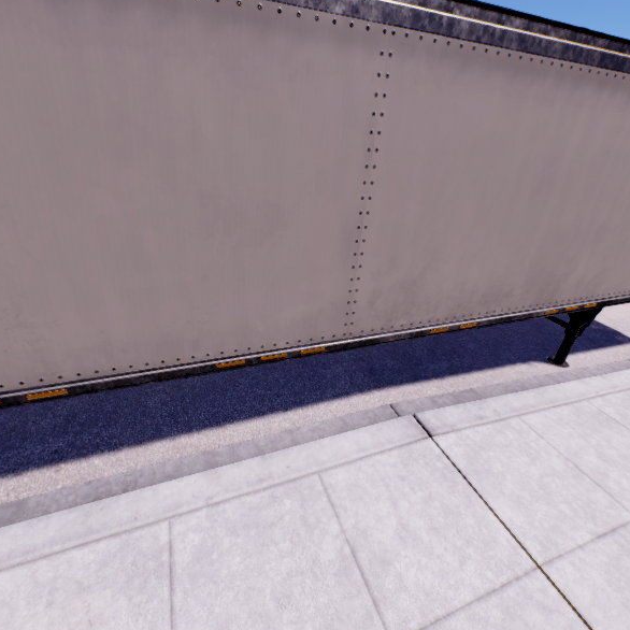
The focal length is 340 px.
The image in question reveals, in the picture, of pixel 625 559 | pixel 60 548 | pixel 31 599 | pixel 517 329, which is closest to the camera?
pixel 31 599

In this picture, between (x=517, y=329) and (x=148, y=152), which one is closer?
(x=148, y=152)

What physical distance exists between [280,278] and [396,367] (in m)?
2.86

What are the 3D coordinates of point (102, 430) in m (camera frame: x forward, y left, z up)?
(3.74, 2.31, -1.26)

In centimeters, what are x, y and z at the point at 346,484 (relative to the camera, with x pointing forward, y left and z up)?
(305, -28, -150)

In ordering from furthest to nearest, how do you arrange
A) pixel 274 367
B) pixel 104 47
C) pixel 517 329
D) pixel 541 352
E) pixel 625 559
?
pixel 517 329 → pixel 541 352 → pixel 274 367 → pixel 625 559 → pixel 104 47

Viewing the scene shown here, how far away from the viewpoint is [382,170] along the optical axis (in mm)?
2763

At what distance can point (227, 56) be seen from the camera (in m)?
2.05

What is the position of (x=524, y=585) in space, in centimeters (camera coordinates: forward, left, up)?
(245, -147, -191)

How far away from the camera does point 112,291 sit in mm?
2454

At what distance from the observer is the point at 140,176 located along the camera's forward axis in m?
2.18

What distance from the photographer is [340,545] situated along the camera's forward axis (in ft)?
8.57

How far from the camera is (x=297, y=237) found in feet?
9.09

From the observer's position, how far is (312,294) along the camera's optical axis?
3.08 metres

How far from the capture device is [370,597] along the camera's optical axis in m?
2.34

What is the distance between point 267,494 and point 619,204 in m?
5.01

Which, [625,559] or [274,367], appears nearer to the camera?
[625,559]

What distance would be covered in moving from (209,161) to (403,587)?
3193 millimetres

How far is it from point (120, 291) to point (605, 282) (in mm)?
5845

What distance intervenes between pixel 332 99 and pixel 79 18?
1.48 meters

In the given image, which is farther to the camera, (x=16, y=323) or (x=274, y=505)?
(x=274, y=505)

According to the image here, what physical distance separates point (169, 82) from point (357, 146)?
1.32m

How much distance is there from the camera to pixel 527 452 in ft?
11.7
